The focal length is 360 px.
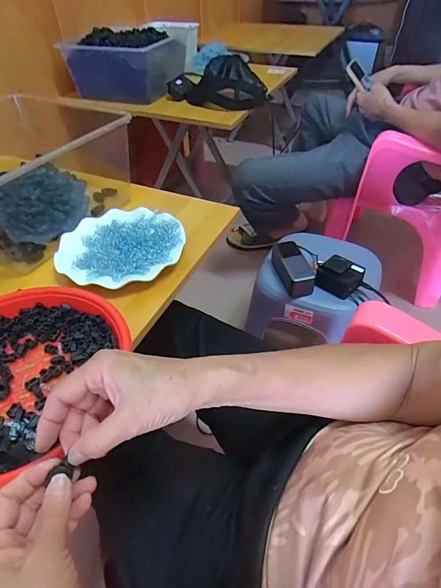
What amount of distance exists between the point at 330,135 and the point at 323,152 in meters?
0.280

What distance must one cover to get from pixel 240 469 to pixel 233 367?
0.225m

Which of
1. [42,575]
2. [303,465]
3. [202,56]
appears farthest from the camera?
[202,56]

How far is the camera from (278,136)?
2046mm

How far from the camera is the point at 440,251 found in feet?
3.490

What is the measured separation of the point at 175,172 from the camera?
130.2 cm

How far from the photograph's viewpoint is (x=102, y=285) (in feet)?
1.594

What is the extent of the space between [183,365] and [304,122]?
53.58 inches

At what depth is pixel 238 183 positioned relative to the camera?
961 millimetres

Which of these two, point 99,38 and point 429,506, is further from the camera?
point 99,38

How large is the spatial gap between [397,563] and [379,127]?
106.5cm

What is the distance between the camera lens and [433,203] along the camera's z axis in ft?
3.388

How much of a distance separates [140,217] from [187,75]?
785 millimetres

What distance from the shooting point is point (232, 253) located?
56.72 inches

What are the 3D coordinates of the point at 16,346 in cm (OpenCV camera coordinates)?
(-24.0, 6.1, 42.4)

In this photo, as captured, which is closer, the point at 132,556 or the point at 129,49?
the point at 132,556

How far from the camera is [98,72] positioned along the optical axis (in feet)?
3.399

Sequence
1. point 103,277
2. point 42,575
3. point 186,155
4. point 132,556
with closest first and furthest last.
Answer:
1. point 42,575
2. point 132,556
3. point 103,277
4. point 186,155

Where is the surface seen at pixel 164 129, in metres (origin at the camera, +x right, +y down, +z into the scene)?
(-0.199, -0.589, 1.286)

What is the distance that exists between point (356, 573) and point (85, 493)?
0.660ft

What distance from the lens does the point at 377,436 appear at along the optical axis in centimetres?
32.4

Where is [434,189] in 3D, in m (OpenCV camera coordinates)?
(0.599, -0.292, 1.005)

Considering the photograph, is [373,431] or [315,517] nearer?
[315,517]
